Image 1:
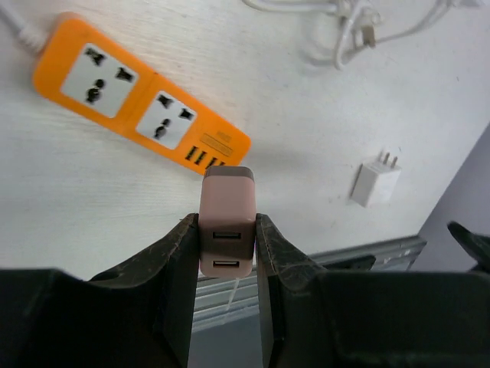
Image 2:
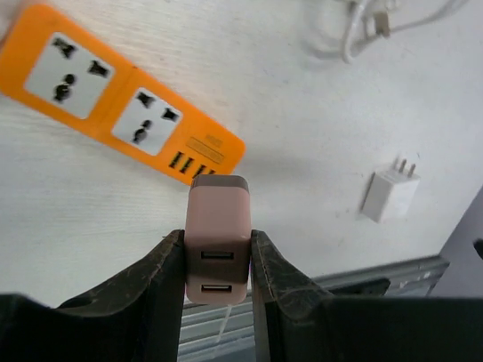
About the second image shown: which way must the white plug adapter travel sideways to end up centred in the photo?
left

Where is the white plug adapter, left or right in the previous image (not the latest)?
right

